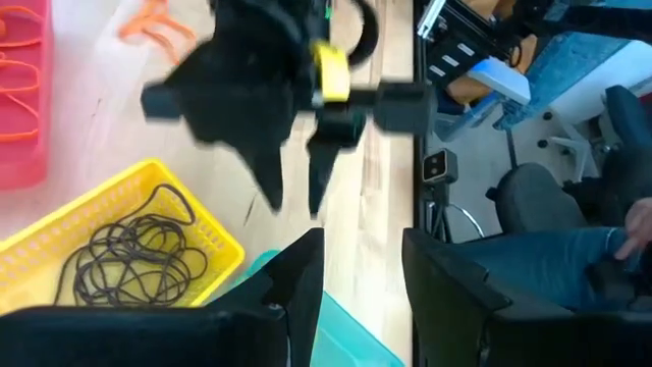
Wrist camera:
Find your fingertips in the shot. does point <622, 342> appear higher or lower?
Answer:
lower
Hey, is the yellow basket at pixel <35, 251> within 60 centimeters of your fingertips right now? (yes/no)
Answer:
yes
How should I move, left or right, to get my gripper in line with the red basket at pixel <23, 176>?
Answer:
left
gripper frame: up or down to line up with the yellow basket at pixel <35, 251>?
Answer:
down
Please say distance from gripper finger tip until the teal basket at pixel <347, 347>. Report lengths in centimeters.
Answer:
28.7
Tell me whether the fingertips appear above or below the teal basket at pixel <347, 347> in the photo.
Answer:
above
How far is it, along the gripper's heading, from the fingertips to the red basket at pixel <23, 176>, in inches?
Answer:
5.1
